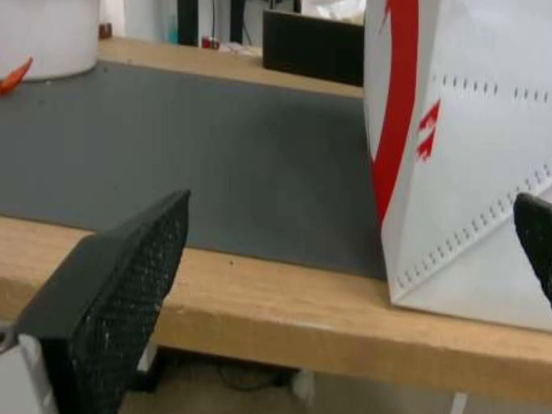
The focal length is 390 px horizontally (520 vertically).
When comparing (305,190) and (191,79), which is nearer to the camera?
(305,190)

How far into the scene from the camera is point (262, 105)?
0.507m

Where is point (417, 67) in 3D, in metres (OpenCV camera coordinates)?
(0.066, -0.050, 0.176)

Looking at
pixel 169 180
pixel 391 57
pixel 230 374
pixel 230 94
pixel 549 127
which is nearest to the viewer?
pixel 549 127

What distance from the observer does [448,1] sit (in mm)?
150

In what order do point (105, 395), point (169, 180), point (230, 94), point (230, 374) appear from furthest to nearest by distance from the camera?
1. point (230, 374)
2. point (230, 94)
3. point (169, 180)
4. point (105, 395)

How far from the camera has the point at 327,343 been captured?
7.39 inches

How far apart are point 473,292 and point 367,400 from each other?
3.404ft

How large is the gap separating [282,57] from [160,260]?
62.3 cm

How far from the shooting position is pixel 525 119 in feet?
0.511

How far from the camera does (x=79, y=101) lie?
1.492ft

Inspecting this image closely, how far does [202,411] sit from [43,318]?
1088 mm

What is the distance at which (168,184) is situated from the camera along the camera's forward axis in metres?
0.308

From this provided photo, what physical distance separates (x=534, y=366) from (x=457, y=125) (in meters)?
0.088

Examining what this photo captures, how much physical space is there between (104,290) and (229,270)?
0.482 feet

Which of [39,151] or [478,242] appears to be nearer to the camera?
[478,242]

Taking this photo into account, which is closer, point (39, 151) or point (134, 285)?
point (134, 285)

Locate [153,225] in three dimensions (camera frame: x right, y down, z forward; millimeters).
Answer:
(-30, 3, 99)

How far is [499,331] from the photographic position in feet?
0.591

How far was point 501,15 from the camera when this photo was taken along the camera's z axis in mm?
147

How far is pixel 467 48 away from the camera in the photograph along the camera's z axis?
153 mm

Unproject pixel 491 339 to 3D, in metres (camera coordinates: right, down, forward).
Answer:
(0.102, 0.047, 0.176)

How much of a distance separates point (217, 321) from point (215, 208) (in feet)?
0.320
